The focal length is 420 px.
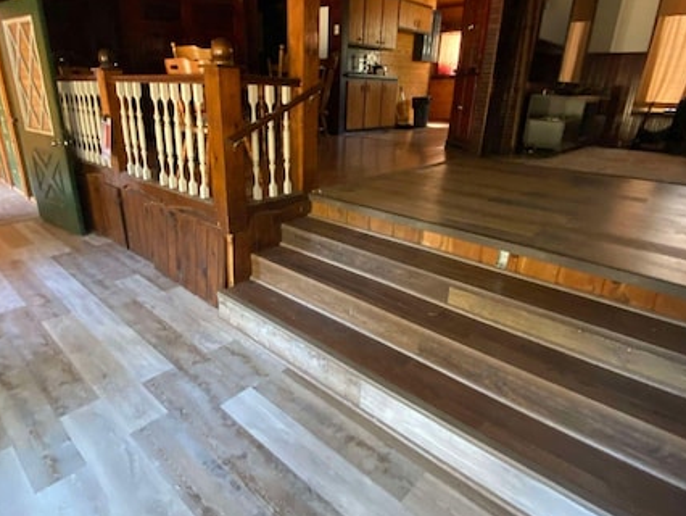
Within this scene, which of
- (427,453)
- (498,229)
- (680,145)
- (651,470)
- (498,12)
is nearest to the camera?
(651,470)

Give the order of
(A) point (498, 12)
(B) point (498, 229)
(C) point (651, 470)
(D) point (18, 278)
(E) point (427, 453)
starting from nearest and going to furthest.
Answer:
1. (C) point (651, 470)
2. (E) point (427, 453)
3. (B) point (498, 229)
4. (D) point (18, 278)
5. (A) point (498, 12)

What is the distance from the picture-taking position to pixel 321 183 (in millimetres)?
3377

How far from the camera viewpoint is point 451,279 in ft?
7.06

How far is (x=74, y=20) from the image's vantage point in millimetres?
4148

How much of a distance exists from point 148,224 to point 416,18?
248 inches

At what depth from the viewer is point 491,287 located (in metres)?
2.08

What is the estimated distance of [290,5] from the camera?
2608mm

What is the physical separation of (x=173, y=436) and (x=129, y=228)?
93.8 inches

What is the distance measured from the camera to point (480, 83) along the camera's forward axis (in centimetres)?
453

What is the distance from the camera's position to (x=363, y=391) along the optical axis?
1987 mm

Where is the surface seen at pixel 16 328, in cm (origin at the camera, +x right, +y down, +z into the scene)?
(-203, 43, 255)

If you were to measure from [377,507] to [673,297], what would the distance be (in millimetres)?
1461

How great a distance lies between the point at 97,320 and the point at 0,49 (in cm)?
409

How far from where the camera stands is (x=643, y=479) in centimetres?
149

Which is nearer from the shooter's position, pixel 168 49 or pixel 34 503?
pixel 34 503

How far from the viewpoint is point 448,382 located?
1.90 m

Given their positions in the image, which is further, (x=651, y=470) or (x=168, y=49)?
(x=168, y=49)

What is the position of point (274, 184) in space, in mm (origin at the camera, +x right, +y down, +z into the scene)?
(-473, -503, 2841)

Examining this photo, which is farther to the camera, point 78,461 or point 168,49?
point 168,49

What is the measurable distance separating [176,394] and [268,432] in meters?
0.54

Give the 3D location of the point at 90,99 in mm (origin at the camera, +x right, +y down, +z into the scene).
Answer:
(-2224, -1400, 3561)

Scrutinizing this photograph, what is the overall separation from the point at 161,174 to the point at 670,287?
3.12 m
